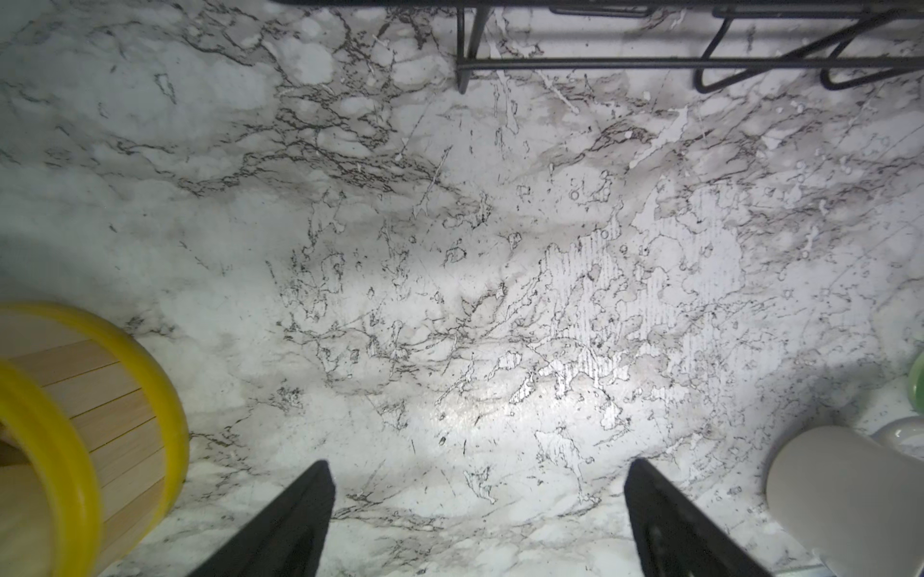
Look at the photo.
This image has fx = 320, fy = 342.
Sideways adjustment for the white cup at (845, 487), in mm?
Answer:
Right 223 millimetres
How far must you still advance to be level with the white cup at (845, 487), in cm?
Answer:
6.0 centimetres
